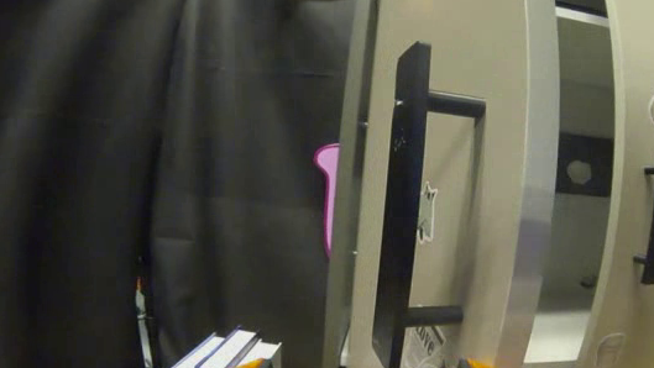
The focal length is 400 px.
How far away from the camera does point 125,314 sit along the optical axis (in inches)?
23.97

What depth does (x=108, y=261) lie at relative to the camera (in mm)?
572

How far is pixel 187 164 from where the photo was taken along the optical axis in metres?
0.712

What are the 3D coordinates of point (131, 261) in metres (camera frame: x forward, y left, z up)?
(0.631, 0.350, -0.151)

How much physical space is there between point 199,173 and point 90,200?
0.236 metres

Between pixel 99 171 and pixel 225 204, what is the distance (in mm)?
264

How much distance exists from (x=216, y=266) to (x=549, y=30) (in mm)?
742

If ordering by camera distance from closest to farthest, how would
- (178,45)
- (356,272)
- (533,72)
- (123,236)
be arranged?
1. (533,72)
2. (356,272)
3. (123,236)
4. (178,45)

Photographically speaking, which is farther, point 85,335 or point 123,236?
point 123,236

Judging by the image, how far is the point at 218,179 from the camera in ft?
2.442

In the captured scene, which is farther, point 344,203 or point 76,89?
point 76,89

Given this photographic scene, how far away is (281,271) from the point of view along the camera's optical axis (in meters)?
0.752

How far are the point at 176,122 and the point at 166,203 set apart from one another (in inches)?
6.74

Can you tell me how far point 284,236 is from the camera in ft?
2.462

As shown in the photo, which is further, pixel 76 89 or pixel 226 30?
pixel 226 30

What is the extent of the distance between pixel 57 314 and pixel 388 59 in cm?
57.6

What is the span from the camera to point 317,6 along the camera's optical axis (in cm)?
73.0

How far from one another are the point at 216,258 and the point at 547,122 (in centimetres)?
72.2

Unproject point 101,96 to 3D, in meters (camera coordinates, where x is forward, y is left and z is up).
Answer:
(0.536, 0.356, 0.155)

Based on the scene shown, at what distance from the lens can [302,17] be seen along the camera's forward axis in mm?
735

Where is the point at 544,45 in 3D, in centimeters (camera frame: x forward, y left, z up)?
(11.5, -7.4, 5.6)

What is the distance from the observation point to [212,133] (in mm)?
742

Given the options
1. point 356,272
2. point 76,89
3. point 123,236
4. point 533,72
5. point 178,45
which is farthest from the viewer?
point 178,45
